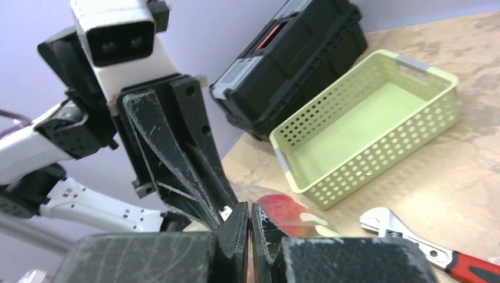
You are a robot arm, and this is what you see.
I need the width of the pale green basket. Measure in cm. Number only. Answer: 29.6
